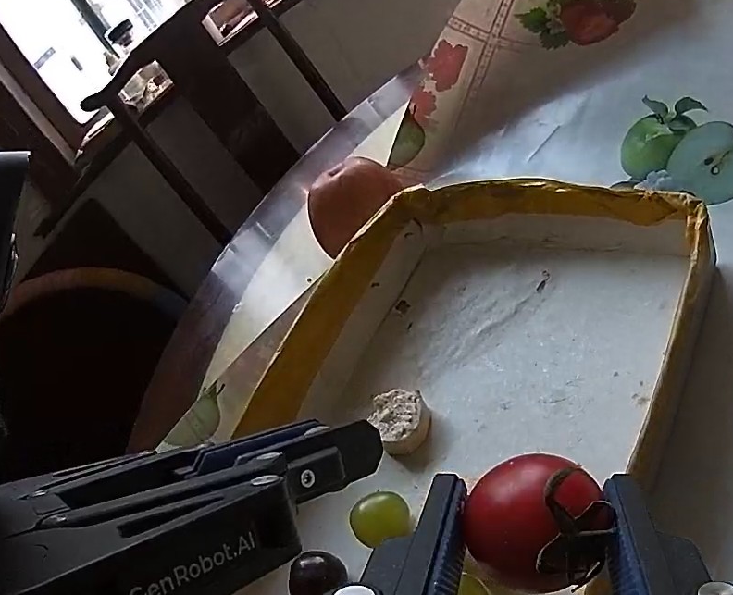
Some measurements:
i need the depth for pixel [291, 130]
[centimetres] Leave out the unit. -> 124.7
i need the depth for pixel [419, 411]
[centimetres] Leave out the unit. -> 26.3
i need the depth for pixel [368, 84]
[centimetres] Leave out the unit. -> 130.5
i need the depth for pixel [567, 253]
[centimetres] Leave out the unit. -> 28.8
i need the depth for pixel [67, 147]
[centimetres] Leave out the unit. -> 114.5
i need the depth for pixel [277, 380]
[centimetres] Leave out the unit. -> 29.6
